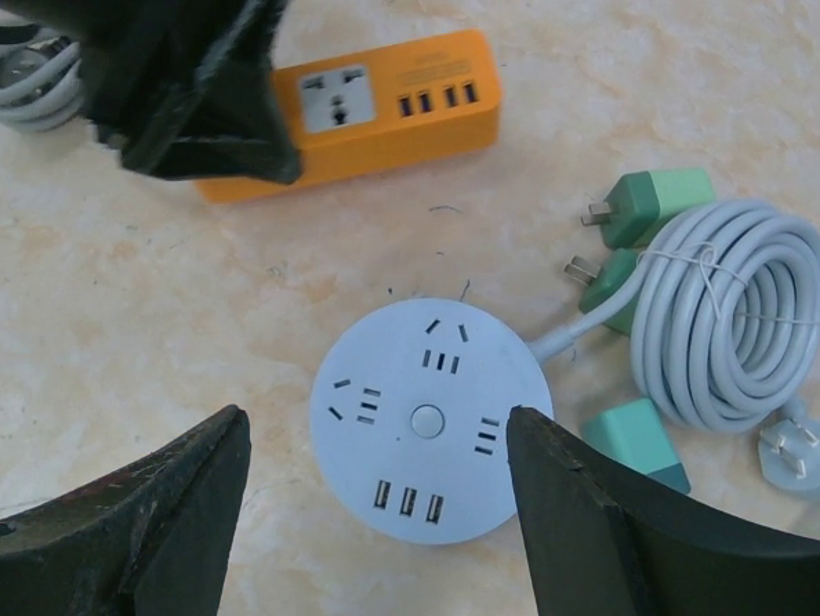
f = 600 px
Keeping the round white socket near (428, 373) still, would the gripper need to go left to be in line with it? no
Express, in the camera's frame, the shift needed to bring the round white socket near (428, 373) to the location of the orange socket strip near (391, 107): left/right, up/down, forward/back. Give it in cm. 1.6 cm left, then 12.4 cm up, then 1.9 cm forward
